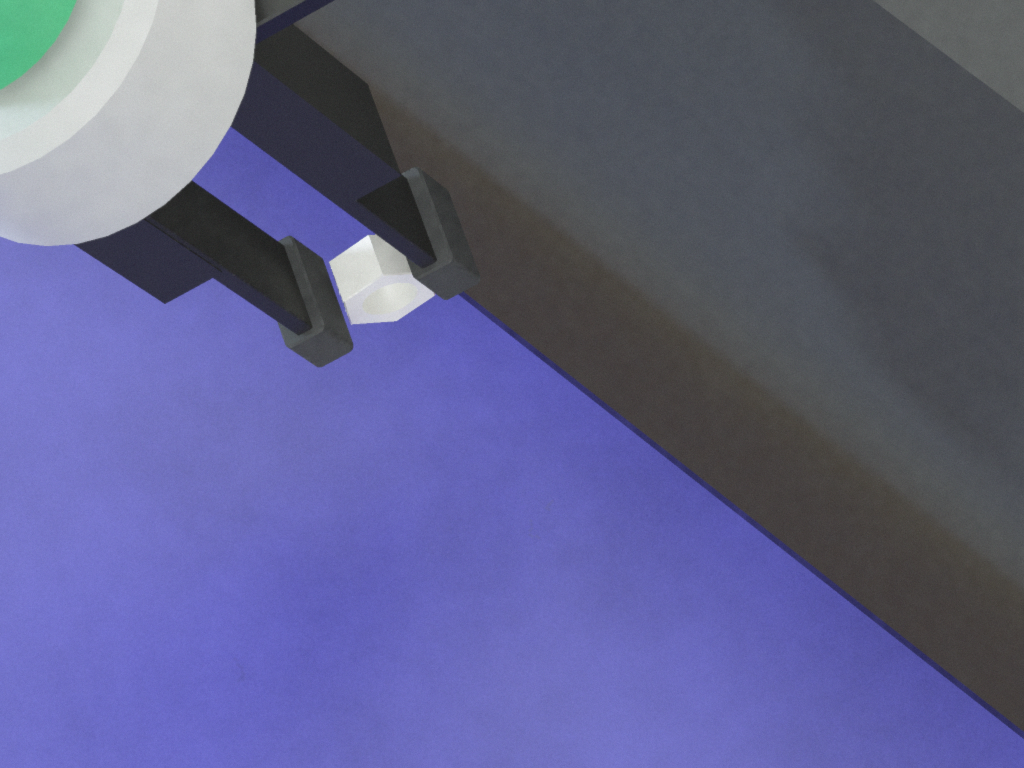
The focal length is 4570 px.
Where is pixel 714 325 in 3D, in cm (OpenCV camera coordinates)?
(4.7, -1.4, 106.9)

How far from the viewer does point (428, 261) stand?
3.116 feet

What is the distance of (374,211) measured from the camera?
3.037ft

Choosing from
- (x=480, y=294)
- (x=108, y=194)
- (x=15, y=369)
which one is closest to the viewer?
(x=108, y=194)

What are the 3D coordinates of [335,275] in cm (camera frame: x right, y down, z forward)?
(-3.7, -2.3, 96.8)

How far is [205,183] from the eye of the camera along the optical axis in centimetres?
107.4

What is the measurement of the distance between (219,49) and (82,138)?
3.5 cm

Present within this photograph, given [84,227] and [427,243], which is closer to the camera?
[84,227]

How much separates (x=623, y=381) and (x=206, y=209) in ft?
0.78

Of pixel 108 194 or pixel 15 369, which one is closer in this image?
pixel 108 194

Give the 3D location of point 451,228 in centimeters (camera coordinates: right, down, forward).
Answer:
(-1.3, -3.3, 96.0)

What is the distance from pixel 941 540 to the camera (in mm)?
1074

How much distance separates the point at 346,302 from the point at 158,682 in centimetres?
11.5

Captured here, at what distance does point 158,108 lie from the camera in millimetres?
823

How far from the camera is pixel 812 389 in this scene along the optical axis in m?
1.06

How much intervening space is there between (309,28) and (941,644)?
0.716 feet

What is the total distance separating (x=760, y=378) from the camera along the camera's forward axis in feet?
3.53

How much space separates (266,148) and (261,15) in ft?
0.14

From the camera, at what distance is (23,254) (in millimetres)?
1068

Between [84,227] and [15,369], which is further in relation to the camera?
[15,369]

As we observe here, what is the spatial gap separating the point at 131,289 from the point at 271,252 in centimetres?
11.4

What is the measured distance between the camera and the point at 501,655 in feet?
3.39

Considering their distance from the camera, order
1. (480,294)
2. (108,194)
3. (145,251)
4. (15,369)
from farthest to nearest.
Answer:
(480,294), (15,369), (145,251), (108,194)
